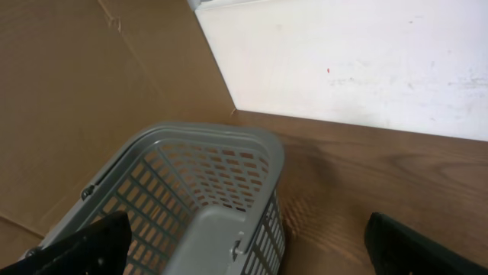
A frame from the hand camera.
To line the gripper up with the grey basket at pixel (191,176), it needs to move 11.5 cm to the left.
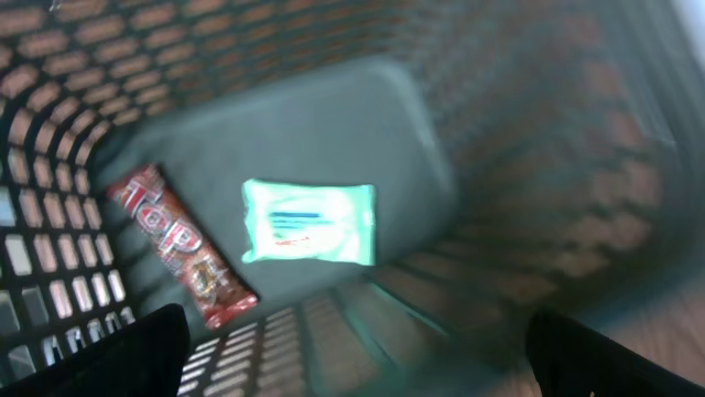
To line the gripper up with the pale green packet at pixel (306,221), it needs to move 5.0 cm to the left.
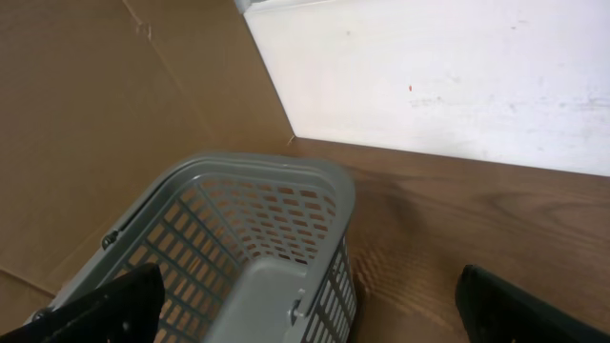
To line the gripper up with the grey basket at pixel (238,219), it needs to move 11.5 cm to the left.
